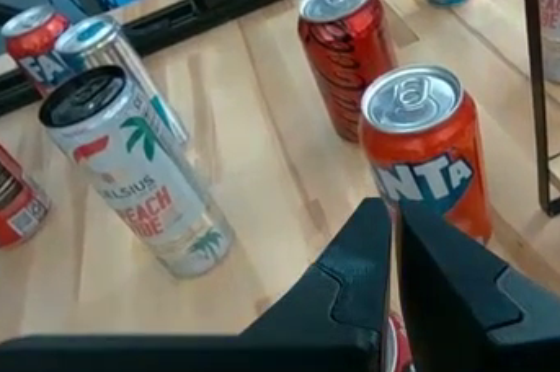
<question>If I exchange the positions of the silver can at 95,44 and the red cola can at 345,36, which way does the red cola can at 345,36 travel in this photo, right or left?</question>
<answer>Left</answer>
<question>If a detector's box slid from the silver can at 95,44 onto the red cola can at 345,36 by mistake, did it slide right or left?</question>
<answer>Right</answer>
